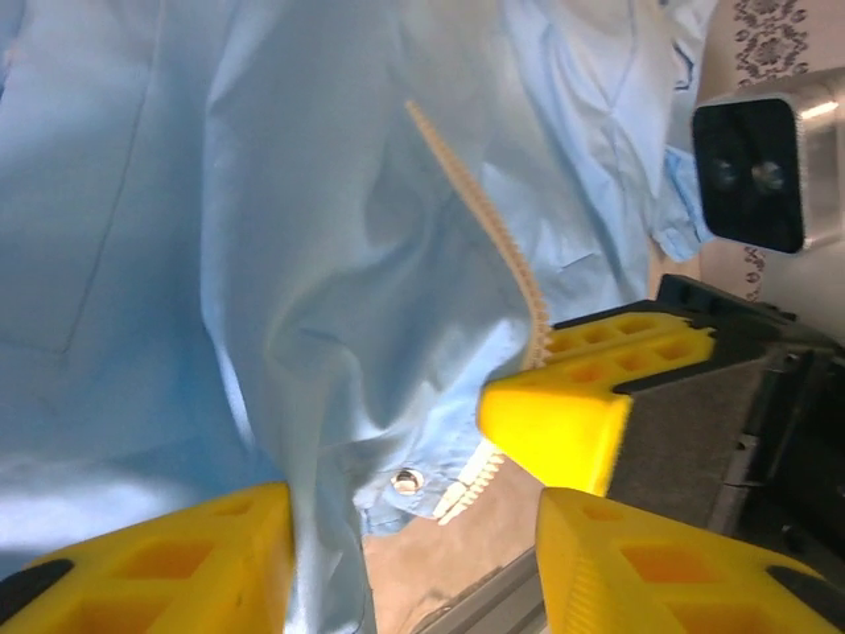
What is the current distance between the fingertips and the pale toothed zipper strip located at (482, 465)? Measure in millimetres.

around 65 mm

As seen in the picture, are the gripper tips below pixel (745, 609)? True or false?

false

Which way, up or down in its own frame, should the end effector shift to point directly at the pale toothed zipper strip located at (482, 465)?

down

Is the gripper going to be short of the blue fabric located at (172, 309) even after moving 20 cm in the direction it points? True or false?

false

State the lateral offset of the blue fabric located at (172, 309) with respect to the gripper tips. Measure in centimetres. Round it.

left 8 cm

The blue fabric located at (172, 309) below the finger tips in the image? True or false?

false

